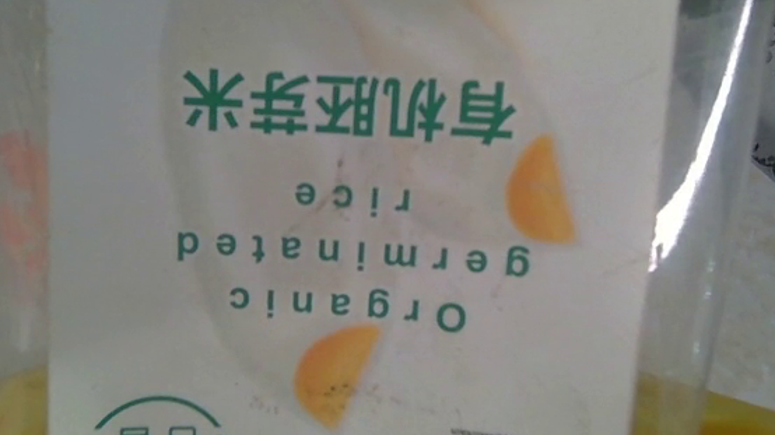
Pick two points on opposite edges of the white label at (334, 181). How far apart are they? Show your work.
True span: about 6.0 cm
Edges: (51, 181), (655, 181)
Apparent span = 655 - 51 = 604 px
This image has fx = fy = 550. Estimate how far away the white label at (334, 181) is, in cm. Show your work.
Depth = focal length * true span / apparent span = 550 * 6.0 / 604 = 5.5 cm
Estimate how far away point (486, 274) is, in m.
0.055
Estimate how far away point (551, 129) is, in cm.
5.3
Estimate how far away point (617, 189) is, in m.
0.053
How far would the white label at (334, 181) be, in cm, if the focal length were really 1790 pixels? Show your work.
Depth = focal length * true span / apparent span = 1790 * 6.0 / 604 = 17.8 cm
